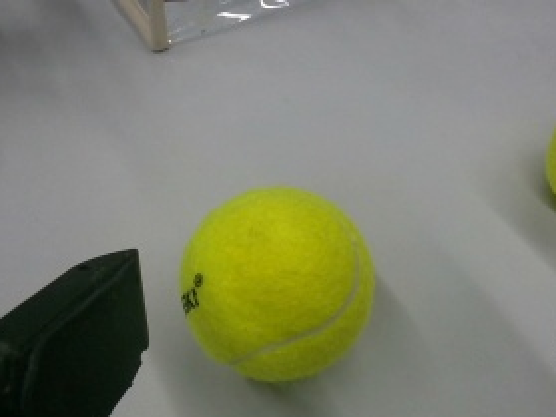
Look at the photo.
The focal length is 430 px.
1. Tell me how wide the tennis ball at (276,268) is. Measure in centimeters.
Maybe 5.9 cm.
